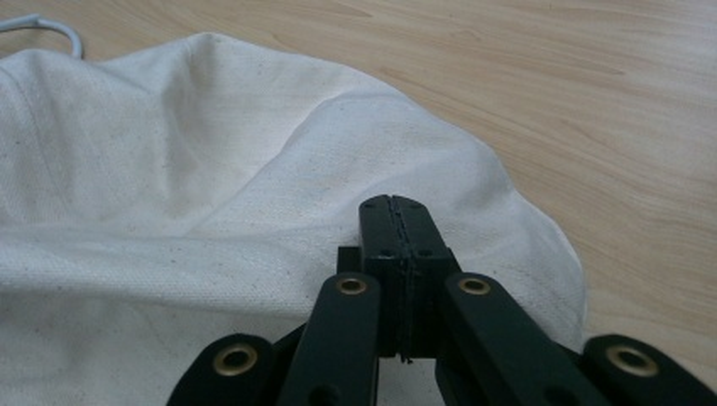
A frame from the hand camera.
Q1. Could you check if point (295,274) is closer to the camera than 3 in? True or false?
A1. false

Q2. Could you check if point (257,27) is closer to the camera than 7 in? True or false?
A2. false

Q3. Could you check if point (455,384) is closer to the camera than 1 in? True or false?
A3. false

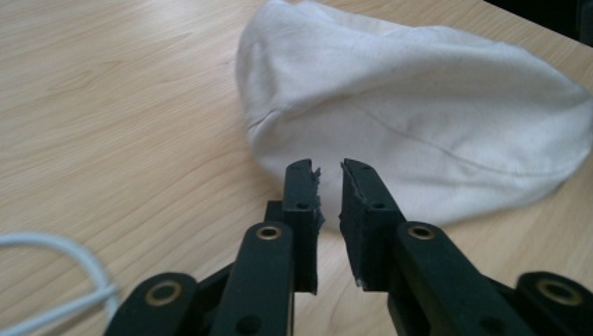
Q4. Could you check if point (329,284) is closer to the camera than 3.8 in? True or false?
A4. false

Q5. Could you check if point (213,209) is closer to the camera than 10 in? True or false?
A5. true

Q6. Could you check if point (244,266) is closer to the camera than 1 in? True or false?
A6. false

